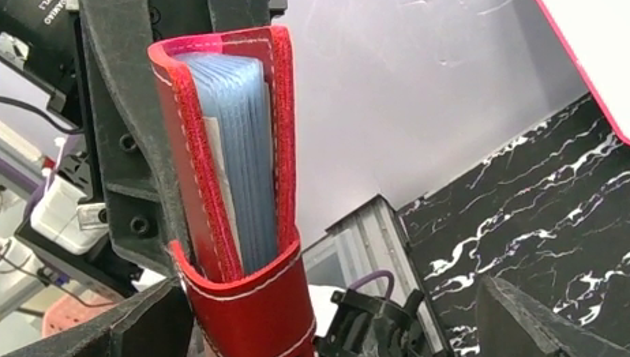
Between the point at (67, 96) and the point at (587, 348), the one that lies farther from the camera is the point at (67, 96).
Comparing the point at (585, 113) and the point at (548, 316), the more distant object is the point at (585, 113).
Looking through the camera, the point at (578, 299) is about 54 centimeters away.
Of the point at (104, 34) and the point at (171, 341), the camera is farther from the point at (104, 34).
Measured point to point, the point at (171, 341) and the point at (104, 34) are 11 centimeters apart.
